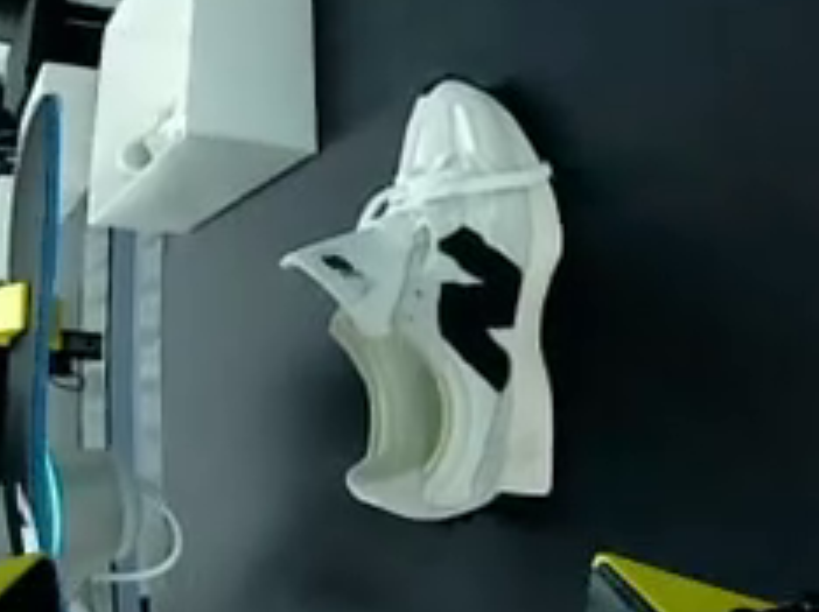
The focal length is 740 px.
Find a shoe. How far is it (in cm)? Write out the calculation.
Pixel: (439, 278)
Endpoints: (331, 330), (551, 273)
Span in pixels = √((551 − 331)² + (330 − 273)²) = 227 px
Actual span ≈ 14.3 cm
Depth = focal length × actual span ÷ span in pixels = 740 × 14.3 ÷ 227 = 46.6 cm
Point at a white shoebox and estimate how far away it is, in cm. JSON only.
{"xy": [208, 106], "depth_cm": 65.8}
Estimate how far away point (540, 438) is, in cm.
43.6
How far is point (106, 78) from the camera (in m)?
0.969
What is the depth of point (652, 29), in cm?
38.6
